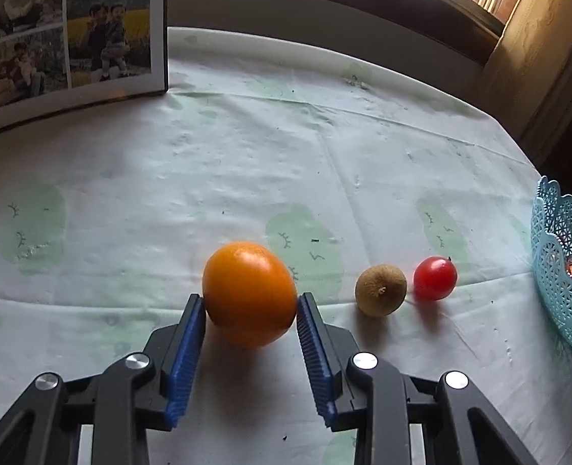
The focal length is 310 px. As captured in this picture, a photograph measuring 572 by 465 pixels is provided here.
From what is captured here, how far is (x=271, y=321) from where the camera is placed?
4.22 inches

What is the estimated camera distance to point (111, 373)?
0.06 meters

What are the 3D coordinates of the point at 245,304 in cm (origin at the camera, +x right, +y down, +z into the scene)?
(-1.4, 2.5, 10.5)

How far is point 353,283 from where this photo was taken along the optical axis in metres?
0.17

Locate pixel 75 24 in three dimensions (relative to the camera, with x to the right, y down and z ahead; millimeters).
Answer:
(-148, -152, 149)

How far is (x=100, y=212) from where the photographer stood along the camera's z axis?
0.476ft

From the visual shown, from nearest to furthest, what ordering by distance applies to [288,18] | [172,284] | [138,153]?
[172,284] → [138,153] → [288,18]

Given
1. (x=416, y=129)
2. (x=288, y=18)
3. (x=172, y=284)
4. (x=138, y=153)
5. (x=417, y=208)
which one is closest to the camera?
(x=172, y=284)

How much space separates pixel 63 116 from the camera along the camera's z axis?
18.0 cm

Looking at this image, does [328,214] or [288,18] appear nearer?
[328,214]

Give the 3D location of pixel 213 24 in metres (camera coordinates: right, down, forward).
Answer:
(-0.128, -0.401, 0.491)

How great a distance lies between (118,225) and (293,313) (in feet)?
0.33

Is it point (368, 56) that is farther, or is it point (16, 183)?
point (368, 56)

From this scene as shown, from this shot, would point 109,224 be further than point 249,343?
Yes

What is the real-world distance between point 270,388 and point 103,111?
0.22 metres

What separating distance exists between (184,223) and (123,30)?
163 mm

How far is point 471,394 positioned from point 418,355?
94 mm

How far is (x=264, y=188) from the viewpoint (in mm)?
189

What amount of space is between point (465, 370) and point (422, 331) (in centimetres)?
4.1

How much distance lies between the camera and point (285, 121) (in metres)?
0.24

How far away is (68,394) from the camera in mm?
59

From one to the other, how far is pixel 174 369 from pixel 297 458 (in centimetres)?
7.5

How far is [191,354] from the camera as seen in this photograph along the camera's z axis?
0.293 feet
